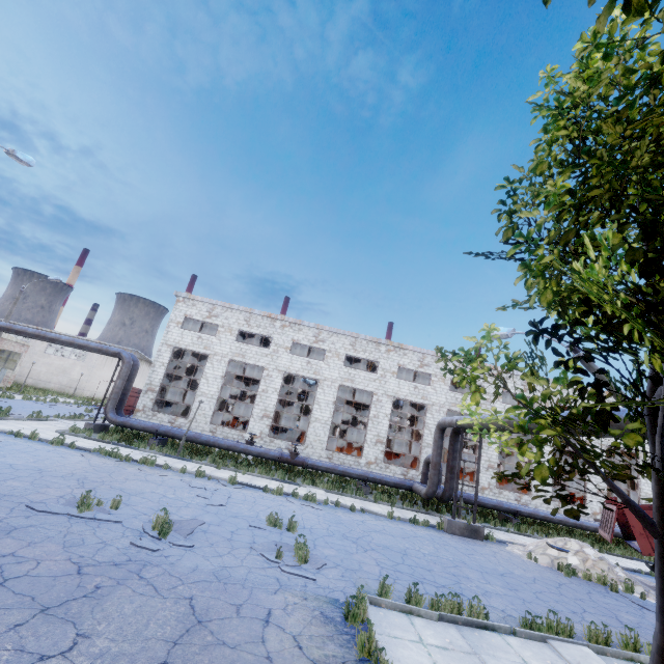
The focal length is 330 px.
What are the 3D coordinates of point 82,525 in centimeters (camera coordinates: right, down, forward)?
(-576, 447, 766)

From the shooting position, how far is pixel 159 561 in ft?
22.3

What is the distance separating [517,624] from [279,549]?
5766 millimetres

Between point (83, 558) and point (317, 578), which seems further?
point (317, 578)

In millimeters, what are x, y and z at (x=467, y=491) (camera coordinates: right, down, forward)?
(10361, 12187, 25406)

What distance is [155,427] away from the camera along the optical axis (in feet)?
67.6

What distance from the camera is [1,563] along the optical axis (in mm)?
5570

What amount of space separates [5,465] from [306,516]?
10.1 meters

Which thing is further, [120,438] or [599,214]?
[120,438]

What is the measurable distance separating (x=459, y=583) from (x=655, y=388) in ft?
28.1

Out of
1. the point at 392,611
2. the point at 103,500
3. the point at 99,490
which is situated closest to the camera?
the point at 392,611

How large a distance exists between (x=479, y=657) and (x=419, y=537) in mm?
7700

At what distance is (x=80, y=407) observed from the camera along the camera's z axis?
34.3m

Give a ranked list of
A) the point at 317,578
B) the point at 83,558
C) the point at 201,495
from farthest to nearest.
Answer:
1. the point at 201,495
2. the point at 317,578
3. the point at 83,558

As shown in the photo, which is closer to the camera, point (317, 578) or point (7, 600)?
point (7, 600)

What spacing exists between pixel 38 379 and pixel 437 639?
5647 centimetres

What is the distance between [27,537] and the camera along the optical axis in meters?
6.58

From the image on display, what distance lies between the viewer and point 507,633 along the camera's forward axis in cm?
707

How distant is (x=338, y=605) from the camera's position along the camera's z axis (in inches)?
263

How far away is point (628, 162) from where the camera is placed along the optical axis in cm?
259

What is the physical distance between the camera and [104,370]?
4828 cm

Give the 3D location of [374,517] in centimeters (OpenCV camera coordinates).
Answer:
(191, 842, 1509)

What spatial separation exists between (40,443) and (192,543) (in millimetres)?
11676
